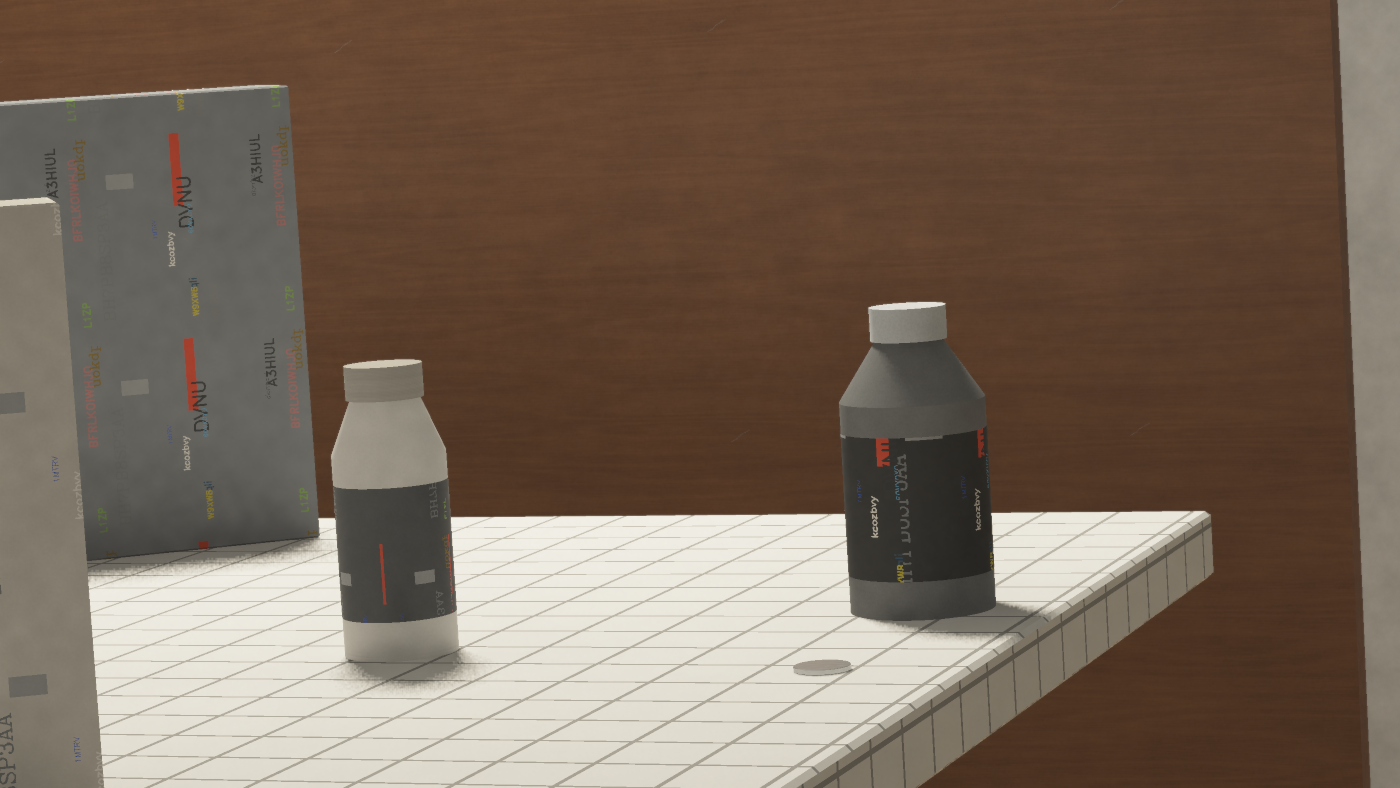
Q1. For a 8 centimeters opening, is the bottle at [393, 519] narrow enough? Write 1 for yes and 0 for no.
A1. 1

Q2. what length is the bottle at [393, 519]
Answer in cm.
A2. 11 centimeters.

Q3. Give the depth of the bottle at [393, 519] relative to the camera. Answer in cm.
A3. 145 centimeters.

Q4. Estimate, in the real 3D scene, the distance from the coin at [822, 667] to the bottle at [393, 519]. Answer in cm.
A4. 18 centimeters.

